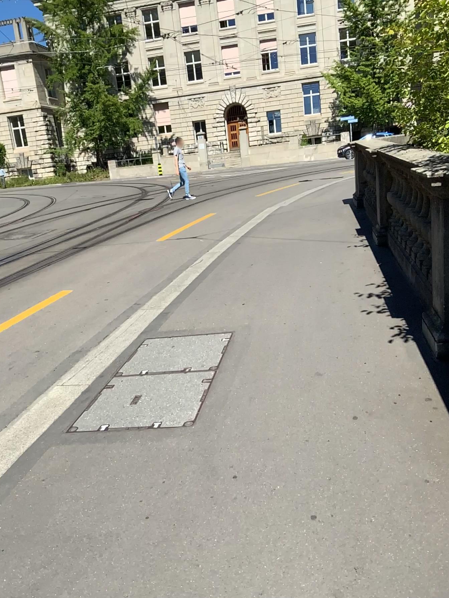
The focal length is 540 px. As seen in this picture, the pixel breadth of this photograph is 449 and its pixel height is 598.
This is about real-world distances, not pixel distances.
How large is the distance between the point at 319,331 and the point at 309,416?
1.16m

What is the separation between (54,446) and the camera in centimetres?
274

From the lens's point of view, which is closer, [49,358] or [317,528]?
[317,528]

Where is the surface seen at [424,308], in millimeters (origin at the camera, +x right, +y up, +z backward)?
(1400, -70, -3739)

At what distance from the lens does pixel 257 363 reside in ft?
11.0

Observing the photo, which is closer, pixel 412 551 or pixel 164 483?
pixel 412 551

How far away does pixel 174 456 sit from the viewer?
8.16 feet

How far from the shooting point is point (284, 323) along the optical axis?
13.0 ft

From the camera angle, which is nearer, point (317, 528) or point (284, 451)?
point (317, 528)

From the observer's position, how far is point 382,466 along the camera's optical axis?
2.19 m

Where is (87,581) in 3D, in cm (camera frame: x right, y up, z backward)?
(-47, -96, -181)

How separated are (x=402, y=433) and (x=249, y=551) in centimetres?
94

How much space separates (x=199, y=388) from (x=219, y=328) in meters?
0.97

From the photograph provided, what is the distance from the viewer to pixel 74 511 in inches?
86.0

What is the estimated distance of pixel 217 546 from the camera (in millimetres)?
1884

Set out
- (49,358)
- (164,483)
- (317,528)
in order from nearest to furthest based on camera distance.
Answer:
(317,528) → (164,483) → (49,358)

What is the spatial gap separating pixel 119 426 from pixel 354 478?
1306 mm

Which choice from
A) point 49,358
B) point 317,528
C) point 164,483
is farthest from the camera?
point 49,358

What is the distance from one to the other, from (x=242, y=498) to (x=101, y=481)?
2.18 feet

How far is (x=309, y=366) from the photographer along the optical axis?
126 inches

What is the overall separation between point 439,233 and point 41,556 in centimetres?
258

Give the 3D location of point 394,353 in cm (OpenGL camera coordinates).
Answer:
(102, -33, -322)

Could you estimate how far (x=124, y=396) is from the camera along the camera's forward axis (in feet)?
10.6
